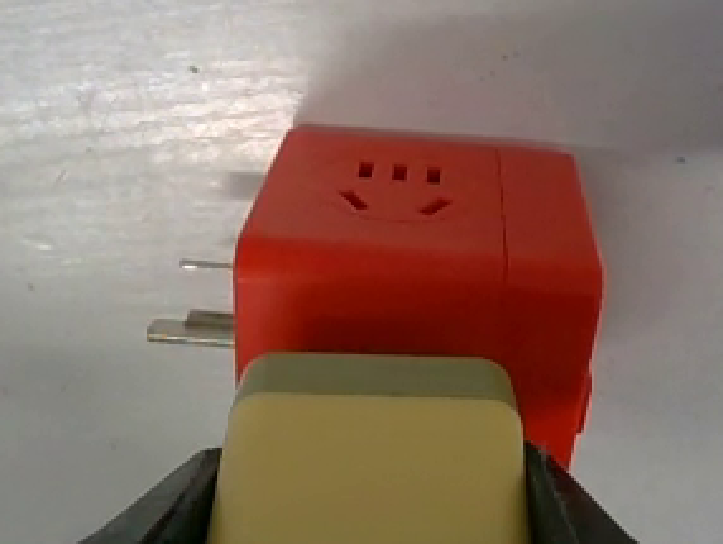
Quick one: depth of the point at (676, 239)? A rough figure will do.

211 millimetres

hey which is further back, the point at (140, 67) or the point at (688, 459)

The point at (688, 459)

Tell me the distance between the point at (676, 239) and the point at (688, 459). A rough figure will do.

60 millimetres

